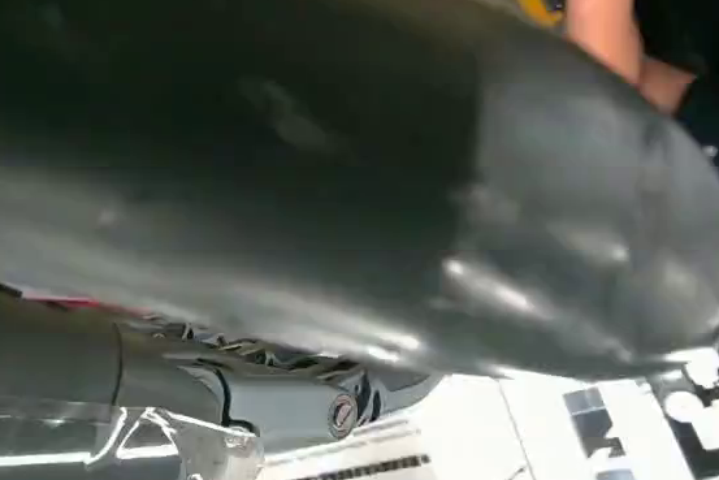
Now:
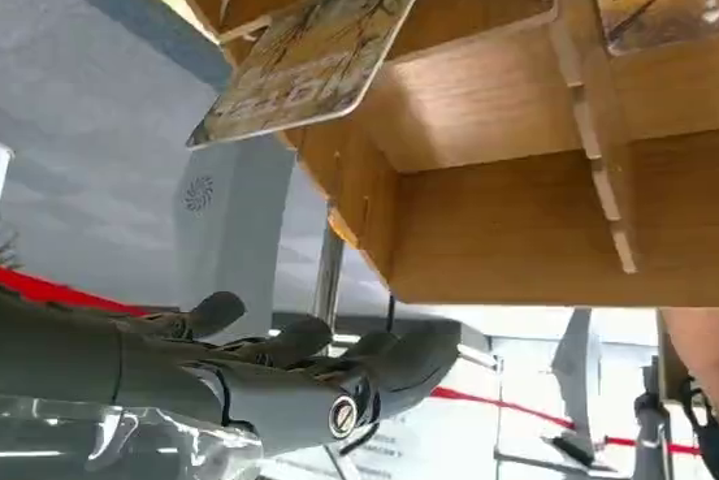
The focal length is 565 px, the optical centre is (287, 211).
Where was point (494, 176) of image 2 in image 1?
out of view
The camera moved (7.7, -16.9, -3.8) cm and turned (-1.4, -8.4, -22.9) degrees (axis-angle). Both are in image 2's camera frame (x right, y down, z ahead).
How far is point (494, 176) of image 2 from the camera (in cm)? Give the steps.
Same point in image 1: out of view, so can't triangulate
Depth ~ 24.0 cm
